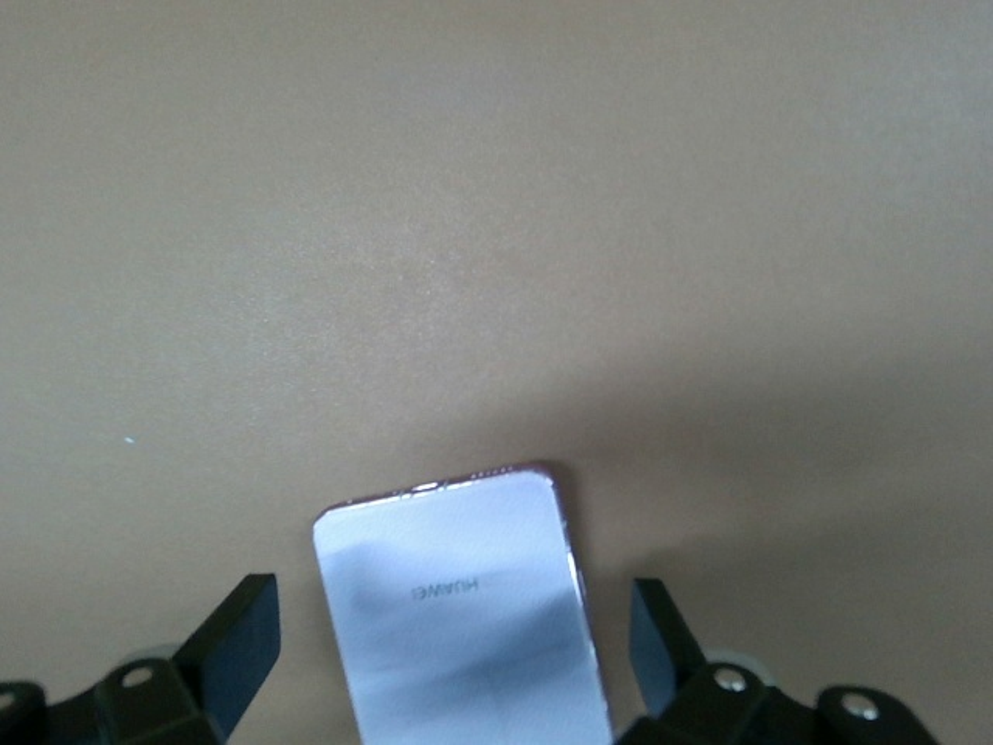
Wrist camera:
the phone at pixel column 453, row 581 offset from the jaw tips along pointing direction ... 14 mm
